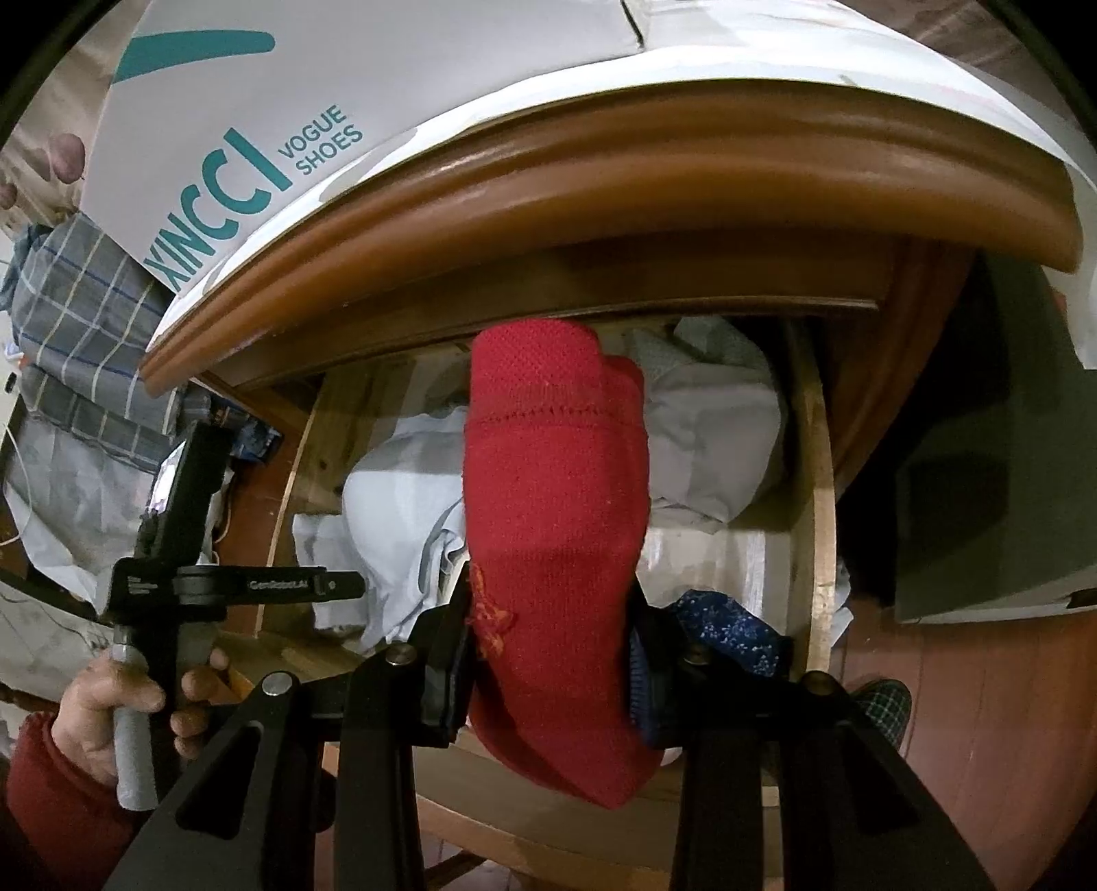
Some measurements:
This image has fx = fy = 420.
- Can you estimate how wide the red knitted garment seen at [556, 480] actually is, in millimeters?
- About 39 millimeters across.
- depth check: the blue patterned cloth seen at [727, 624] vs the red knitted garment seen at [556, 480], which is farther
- The blue patterned cloth is further.
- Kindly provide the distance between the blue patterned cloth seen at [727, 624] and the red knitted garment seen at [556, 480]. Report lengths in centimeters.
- Straight line: 14.7 centimeters.
